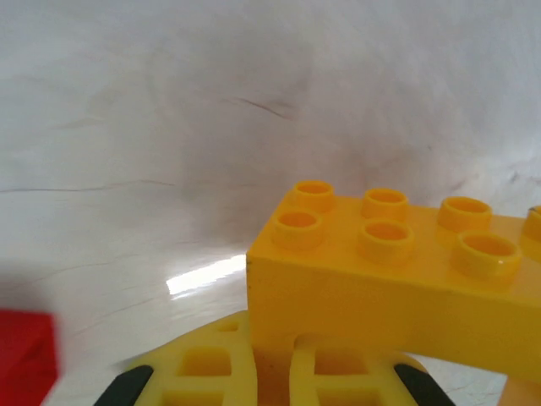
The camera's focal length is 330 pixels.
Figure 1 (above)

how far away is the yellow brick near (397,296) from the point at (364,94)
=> Looks like 6.1 centimetres.
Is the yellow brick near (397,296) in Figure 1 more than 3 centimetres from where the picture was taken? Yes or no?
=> yes
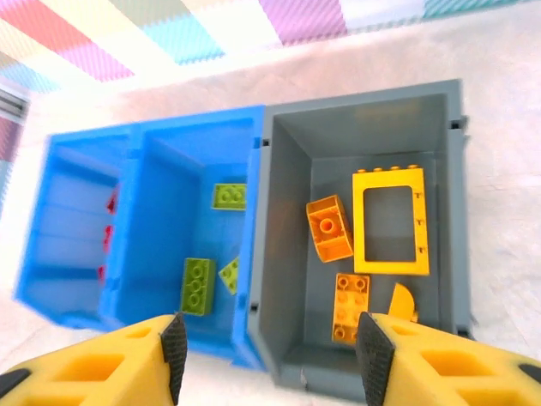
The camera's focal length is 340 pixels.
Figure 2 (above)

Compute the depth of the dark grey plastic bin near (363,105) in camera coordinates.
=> 26.5 centimetres, roughly.
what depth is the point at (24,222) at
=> 58.5 centimetres or so.
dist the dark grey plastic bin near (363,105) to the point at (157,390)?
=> My estimate is 24.6 centimetres.
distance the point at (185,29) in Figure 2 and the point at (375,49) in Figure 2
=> Looks like 24.5 centimetres.
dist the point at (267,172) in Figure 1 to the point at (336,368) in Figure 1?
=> It comes to 5.8 centimetres.
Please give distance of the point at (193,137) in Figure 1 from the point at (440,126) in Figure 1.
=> approx 7.5 centimetres
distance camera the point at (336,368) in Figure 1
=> Approximately 7.0 centimetres.
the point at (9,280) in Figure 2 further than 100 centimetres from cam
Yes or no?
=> no
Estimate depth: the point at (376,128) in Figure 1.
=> It's 10.0 centimetres away.
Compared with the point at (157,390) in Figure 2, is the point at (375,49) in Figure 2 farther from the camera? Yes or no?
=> yes
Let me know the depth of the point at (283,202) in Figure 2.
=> Around 30.6 centimetres.
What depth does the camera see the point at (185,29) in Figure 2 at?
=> Maybe 44.2 centimetres.
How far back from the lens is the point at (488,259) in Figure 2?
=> That's 30.6 centimetres.
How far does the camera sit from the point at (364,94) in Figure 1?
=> Looks like 9.6 centimetres.
